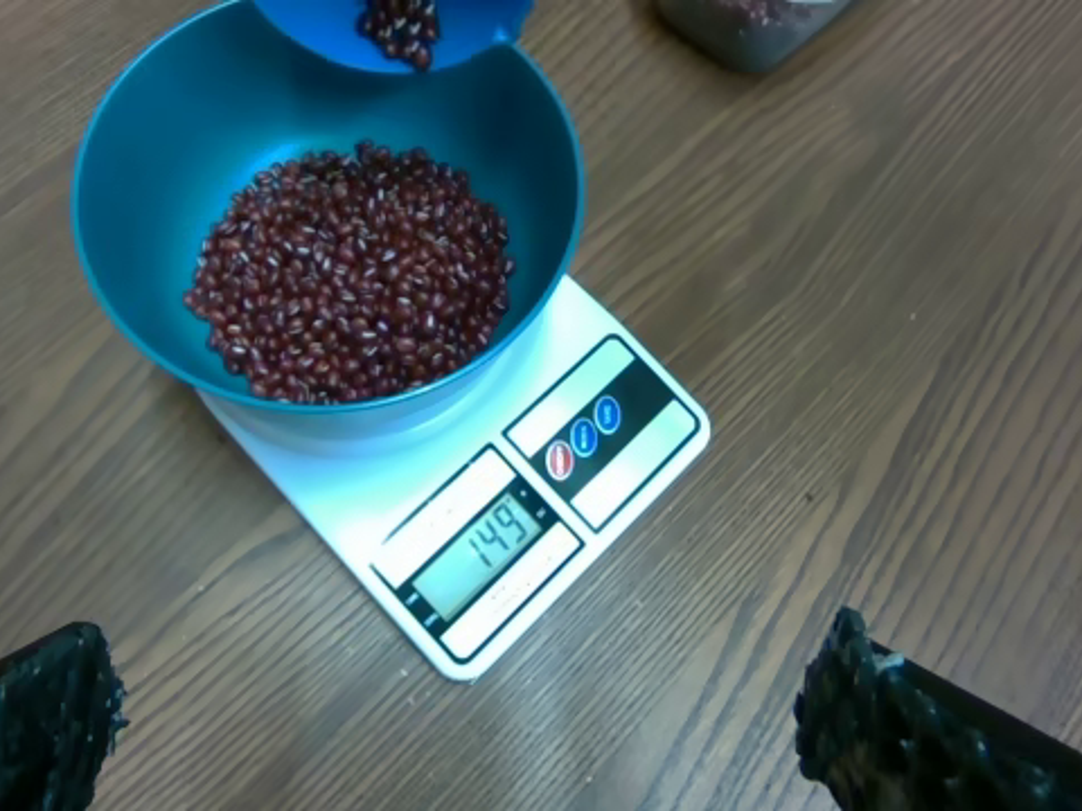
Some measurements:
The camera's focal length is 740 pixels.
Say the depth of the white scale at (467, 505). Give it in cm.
29.1 cm
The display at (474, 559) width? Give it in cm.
2.1 cm
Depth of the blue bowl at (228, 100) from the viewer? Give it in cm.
28.4 cm
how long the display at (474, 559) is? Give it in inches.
2.0 in
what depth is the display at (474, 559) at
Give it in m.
0.286 m
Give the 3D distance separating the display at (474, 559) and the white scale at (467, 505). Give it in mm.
21 mm
